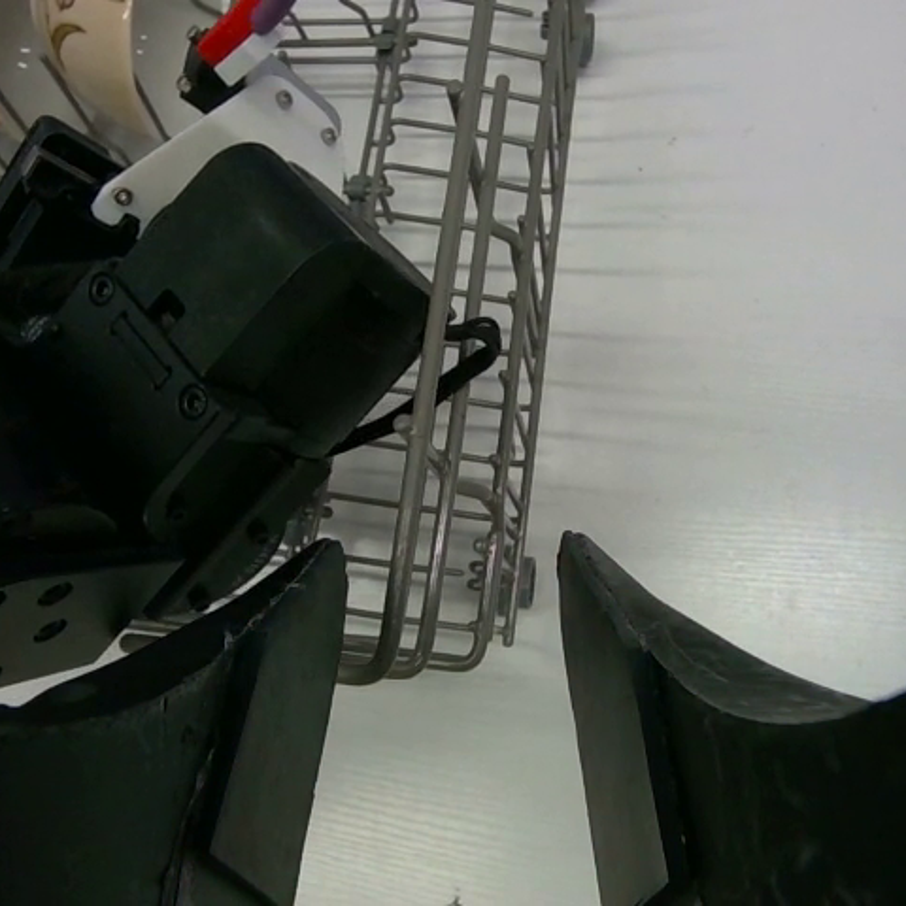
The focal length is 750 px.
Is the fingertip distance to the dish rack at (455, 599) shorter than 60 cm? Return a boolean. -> true
